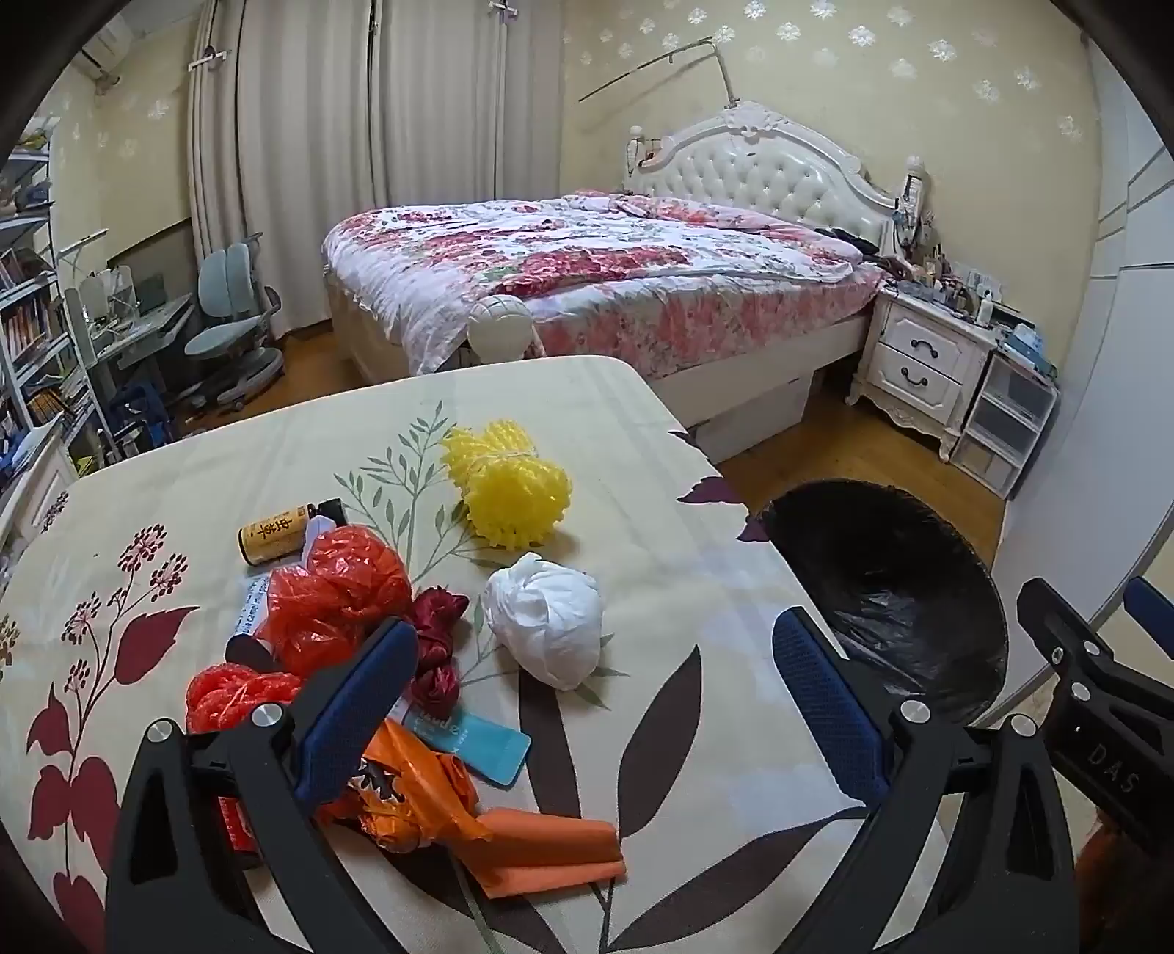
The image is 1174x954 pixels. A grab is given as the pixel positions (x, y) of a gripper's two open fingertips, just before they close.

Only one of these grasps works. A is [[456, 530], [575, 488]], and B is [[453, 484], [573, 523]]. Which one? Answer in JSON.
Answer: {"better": "A", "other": "finger_hits_object"}

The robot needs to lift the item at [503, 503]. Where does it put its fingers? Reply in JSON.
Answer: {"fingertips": [[453, 538], [543, 450]]}

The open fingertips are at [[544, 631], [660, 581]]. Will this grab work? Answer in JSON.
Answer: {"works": false, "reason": "finger_hits_object"}

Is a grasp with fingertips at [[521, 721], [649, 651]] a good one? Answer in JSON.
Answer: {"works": false, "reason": "slips"}

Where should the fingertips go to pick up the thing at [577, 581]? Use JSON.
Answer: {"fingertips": [[463, 636], [623, 623]]}

